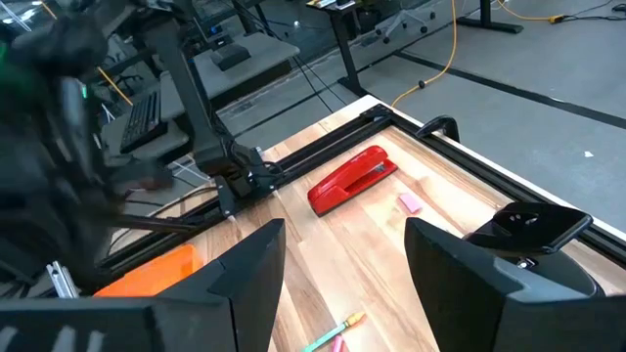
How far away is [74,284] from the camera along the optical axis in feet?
1.981

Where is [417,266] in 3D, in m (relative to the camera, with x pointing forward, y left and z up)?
(0.095, -0.029, -0.027)

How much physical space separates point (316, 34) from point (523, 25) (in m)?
1.995

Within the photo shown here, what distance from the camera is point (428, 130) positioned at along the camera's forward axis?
62.6 centimetres

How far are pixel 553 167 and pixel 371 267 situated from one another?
1.509 meters

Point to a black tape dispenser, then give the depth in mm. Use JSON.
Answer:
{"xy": [533, 227], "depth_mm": 338}

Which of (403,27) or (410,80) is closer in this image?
(410,80)

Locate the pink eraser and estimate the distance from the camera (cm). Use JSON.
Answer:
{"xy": [409, 203], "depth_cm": 53.1}

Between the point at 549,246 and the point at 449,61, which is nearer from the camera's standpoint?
the point at 549,246

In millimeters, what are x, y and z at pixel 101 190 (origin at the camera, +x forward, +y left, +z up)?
(296, 206, -14)

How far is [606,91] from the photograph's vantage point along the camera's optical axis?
1.783 metres

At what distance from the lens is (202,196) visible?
765mm

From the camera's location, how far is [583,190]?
138.3 centimetres

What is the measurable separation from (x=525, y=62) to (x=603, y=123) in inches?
33.48

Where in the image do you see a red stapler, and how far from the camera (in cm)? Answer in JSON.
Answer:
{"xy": [353, 178], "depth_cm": 58.1}

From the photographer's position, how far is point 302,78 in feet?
11.395

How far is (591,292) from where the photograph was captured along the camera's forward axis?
342 mm

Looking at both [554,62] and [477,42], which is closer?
[554,62]

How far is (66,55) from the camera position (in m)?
0.305

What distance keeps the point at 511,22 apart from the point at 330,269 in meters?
3.222
